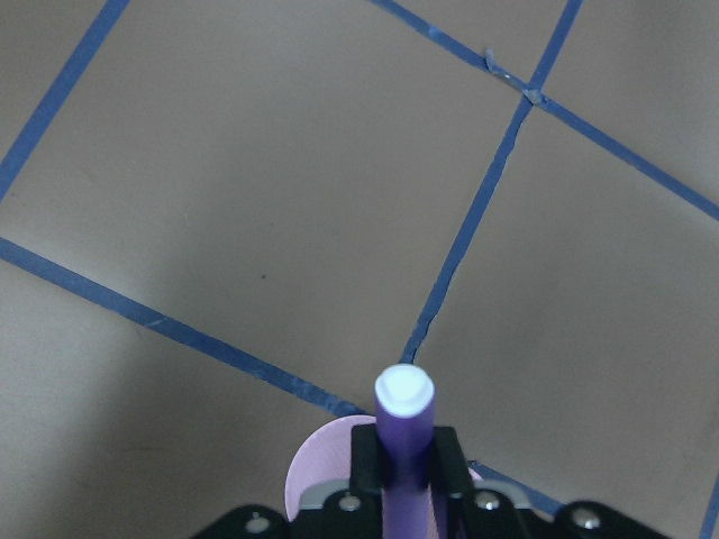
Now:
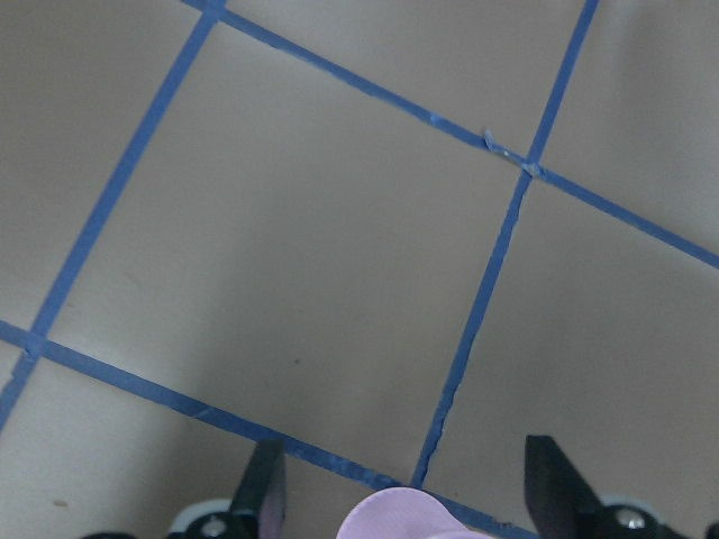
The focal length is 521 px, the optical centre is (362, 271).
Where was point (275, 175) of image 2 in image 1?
[253, 74]
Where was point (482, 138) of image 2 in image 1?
[483, 58]
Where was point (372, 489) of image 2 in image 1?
[334, 415]
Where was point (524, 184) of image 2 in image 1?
[523, 111]
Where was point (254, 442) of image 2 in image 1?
[209, 358]
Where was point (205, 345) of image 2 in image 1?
[162, 250]
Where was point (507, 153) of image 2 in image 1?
[508, 76]
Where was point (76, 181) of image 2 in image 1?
[29, 58]
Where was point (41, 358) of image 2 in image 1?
out of view
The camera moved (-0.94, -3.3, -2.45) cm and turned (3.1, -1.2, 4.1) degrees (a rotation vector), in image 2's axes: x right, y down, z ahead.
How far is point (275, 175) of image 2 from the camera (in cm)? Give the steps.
In image 1: (253, 74)
Lens distortion: small
With the camera's turn undone = (253, 74) rotated by (-3.1, 1.2, -4.1) degrees = (254, 114)
Shift in y = 114 − 175 = -61 px
Pixels from centre = 114 − 271 = -157 px
Depth = (focal length × move down − pixels from centre × move ahead) ÷ shift = (521 × (-3.3) − (-157) × (-2.45)) ÷ (-61) = (-1719.3 − 384.65) ÷ (-61) = -2103.95 ÷ (-61) = 34.5 cm
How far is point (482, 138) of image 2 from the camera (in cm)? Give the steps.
In image 1: (483, 58)
Lens distortion: small
With the camera's turn undone = (483, 58) rotated by (-3.1, 1.2, -4.1) degrees = (478, 81)
Shift in y = 81 − 138 = -57 px
Pixels from centre = 81 − 271 = -190 px
Depth = (focal length × move down − pixels from centre × move ahead) ÷ shift = (521 × (-3.3) − (-190) × (-2.45)) ÷ (-57) = (-1719.3 − 465.5) ÷ (-57) = -2184.8 ÷ (-57) = 38.3 cm
